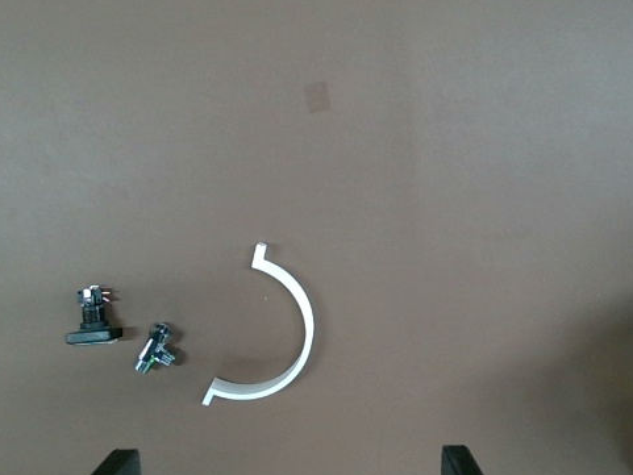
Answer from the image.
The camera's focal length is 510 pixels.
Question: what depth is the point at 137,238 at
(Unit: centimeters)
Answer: Approximately 57.5 centimeters.

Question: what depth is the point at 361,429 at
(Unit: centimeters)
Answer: Approximately 58.3 centimeters.

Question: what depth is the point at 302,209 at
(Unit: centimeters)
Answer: Approximately 56.1 centimeters.

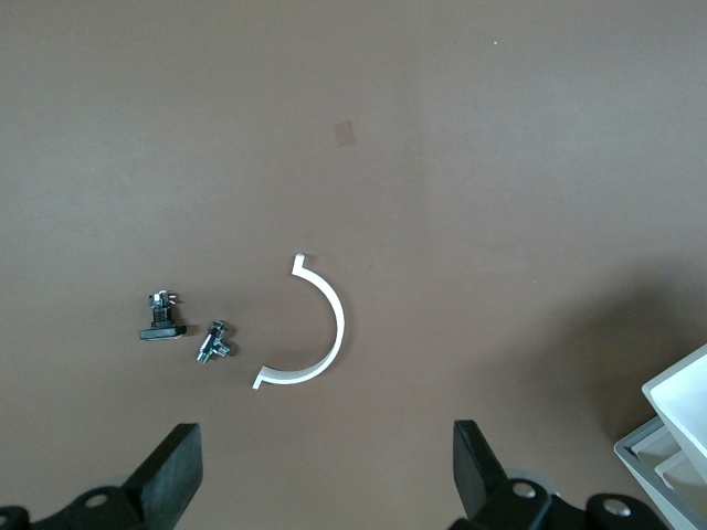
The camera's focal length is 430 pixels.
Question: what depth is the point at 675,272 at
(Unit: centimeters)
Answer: Approximately 55.9 centimeters.

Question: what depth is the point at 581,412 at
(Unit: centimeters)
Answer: Approximately 59.1 centimeters.

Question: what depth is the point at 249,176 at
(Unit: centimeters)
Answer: Approximately 56.3 centimeters.

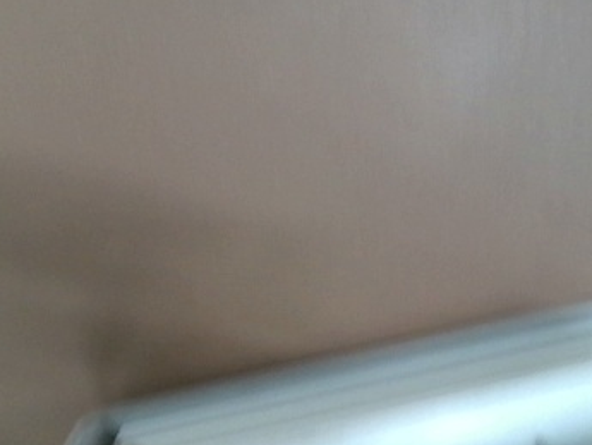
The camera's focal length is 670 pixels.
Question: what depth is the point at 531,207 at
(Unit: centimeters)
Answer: Approximately 32.3 centimeters.

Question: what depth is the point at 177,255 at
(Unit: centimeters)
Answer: Approximately 32.1 centimeters.

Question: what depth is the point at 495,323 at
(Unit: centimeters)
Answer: Approximately 33.3 centimeters.

